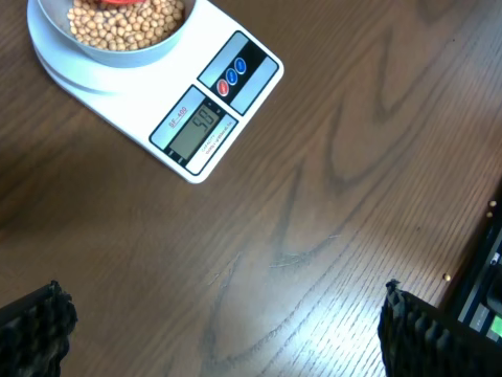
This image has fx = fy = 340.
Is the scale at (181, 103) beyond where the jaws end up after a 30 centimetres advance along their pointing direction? No.
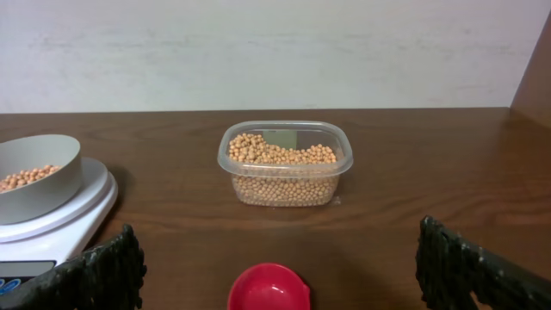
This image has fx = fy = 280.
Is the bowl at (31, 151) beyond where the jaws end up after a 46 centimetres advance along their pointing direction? No.
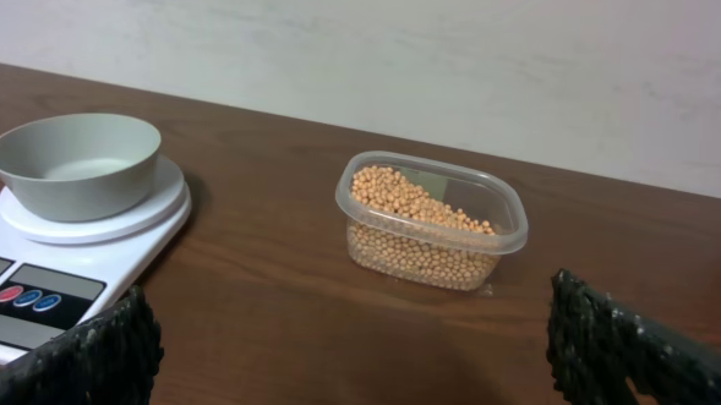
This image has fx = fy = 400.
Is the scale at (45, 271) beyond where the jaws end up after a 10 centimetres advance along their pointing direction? Yes.
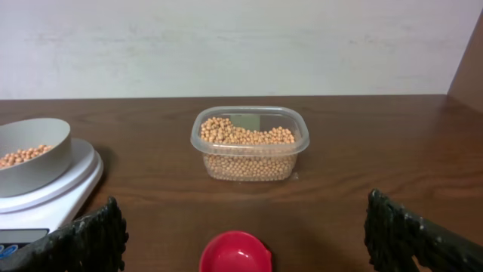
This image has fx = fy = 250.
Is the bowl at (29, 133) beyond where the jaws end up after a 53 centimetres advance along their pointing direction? No.
